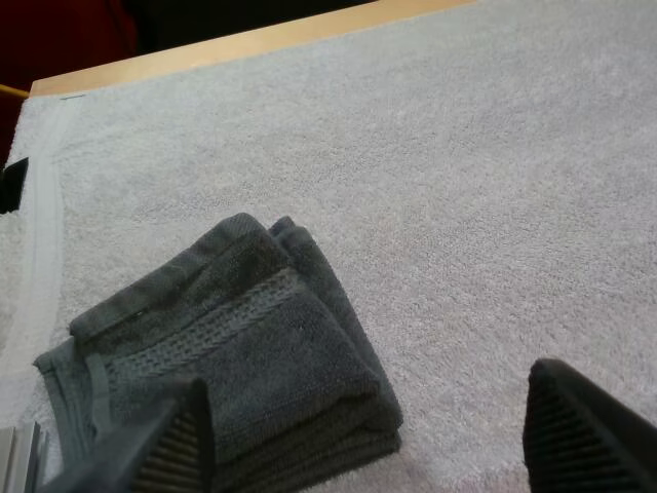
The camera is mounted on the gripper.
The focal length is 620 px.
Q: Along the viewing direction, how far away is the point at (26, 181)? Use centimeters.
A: 54.7 cm.
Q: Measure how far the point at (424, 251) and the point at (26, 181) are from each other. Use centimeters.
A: 35.8 cm.
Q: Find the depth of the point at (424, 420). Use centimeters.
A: 34.0 cm.
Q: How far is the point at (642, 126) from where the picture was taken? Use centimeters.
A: 48.1 cm.
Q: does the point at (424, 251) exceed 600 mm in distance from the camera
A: No.
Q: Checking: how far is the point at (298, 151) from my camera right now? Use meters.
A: 0.521 m.
